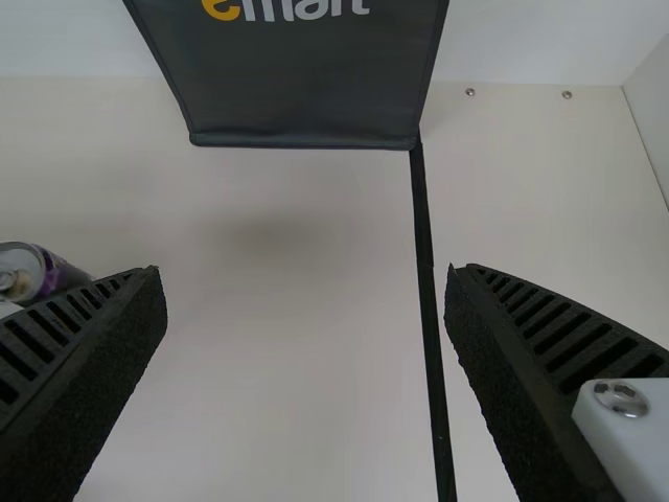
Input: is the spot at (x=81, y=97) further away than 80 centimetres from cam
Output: no
